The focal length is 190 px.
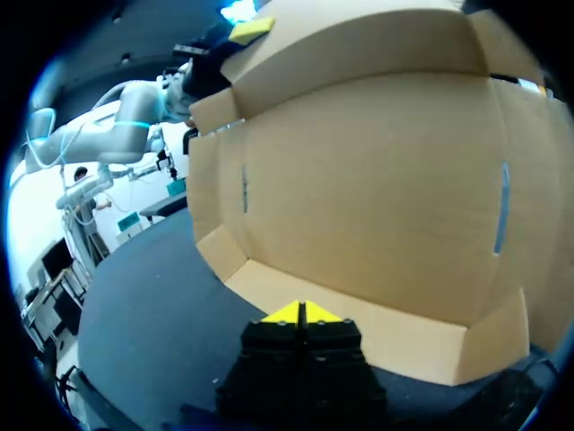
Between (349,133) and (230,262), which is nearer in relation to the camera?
(349,133)

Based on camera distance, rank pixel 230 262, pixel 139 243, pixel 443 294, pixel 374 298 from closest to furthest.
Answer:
pixel 443 294, pixel 374 298, pixel 230 262, pixel 139 243

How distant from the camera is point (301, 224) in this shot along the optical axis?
132 millimetres

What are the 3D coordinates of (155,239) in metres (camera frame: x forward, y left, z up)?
(0.350, 0.343, -0.020)

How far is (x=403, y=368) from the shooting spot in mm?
64

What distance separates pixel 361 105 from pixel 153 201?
301.3 cm

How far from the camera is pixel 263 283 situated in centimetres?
15.3

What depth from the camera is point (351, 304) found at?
11.3 cm

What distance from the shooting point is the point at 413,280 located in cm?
8.6

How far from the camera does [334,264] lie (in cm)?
12.1

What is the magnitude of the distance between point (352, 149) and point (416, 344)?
0.370ft

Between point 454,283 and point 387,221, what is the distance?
2.02 inches

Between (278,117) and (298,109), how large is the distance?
0.82 inches

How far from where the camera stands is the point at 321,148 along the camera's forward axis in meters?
0.11

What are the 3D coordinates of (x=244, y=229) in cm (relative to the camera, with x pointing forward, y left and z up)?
(17.9, 5.4, 0.1)

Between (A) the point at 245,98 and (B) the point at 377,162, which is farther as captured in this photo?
(A) the point at 245,98

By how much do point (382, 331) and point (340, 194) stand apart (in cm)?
8.4

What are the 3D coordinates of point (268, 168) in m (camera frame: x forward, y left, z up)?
(0.143, 0.025, 0.050)

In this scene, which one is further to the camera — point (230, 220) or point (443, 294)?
point (230, 220)

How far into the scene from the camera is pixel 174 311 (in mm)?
131

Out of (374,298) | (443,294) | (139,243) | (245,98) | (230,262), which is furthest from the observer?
(139,243)

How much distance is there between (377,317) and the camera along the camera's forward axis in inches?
3.87

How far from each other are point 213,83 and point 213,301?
27.0cm
